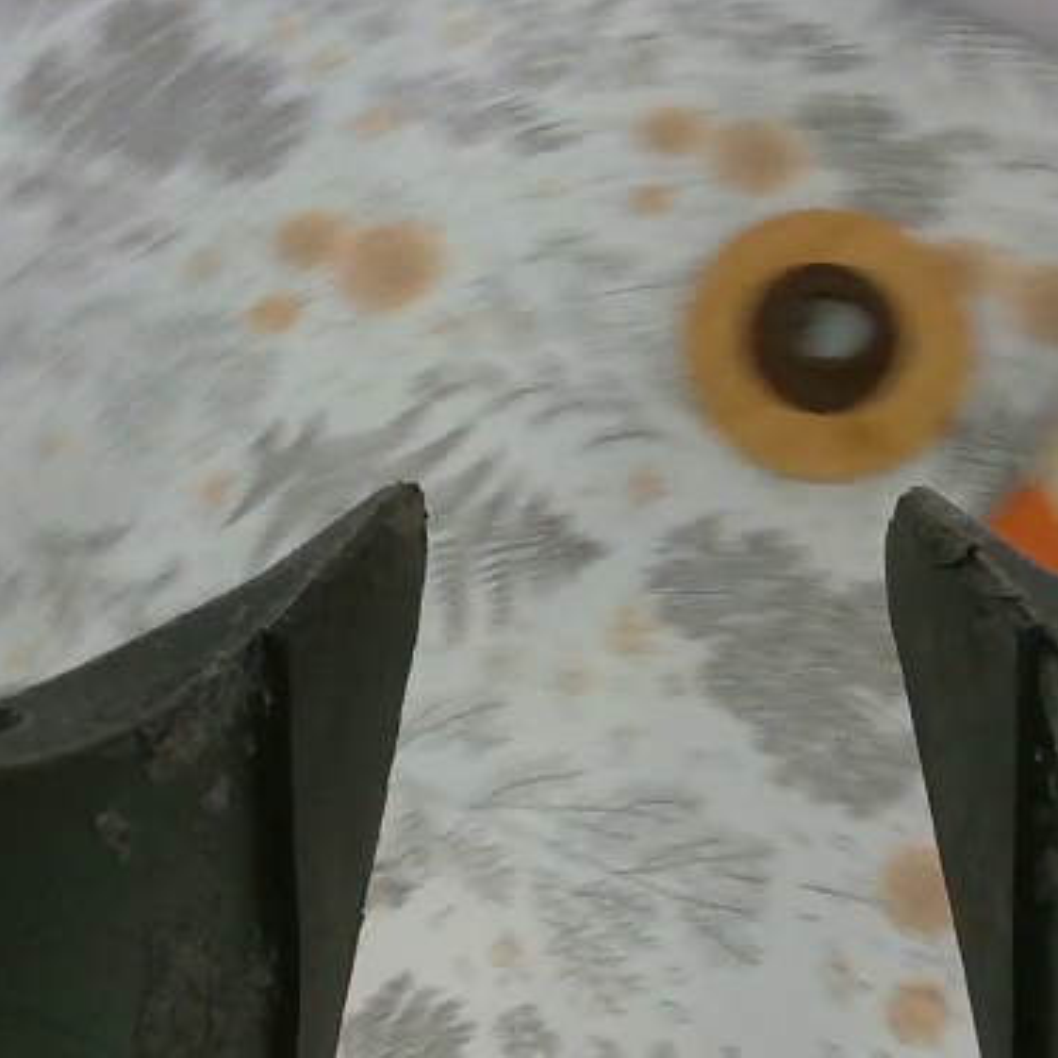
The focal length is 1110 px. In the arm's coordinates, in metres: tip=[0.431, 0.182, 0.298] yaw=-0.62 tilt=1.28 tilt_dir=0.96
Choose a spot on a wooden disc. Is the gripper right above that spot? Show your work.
Wooden disc: at (807, 414)
Going straight down, the gripper lands at: (681, 727)
Gap right in the image ≈ 0.053 m
Gap up in the image ≈ 0.119 m
Image right, in the arm's axes = (cos(yaw), sin(yaw)) = (cos(-0.62), sin(-0.62)) = (0.814, -0.581)
Image up, in the arm's axes = (-sin(yaw), cos(yaw)) = (0.581, 0.814)
Move = gap right × image right + gap up × image up = 0.053 × (0.814, -0.581) + 0.119 × (0.581, 0.814) = (0.112, 0.066) m
Goal = tip + move = (0.431, 0.182) + (0.112, 0.066) = (0.543, 0.248) m
Length of the move = √(0.112² + 0.066²) = 0.130 m
Lined up (within 0.02 m)? 0.130 ≥ 0.02, so no
